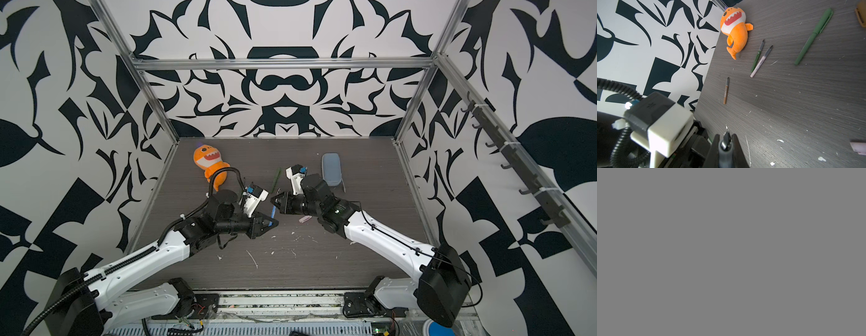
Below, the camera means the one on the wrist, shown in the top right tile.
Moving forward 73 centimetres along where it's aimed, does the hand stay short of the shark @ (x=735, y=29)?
No
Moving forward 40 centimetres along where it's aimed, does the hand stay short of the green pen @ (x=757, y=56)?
No
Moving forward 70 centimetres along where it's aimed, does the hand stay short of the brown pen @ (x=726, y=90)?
No
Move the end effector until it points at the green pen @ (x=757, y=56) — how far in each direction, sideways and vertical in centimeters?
Right: 12.5 centimetres; up: 1.9 centimetres
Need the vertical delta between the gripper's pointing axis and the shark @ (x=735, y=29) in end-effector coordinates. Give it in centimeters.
Up: 10.7 centimetres
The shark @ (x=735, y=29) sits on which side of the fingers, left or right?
Right
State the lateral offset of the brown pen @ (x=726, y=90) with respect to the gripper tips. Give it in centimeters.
Right: 0.7 centimetres
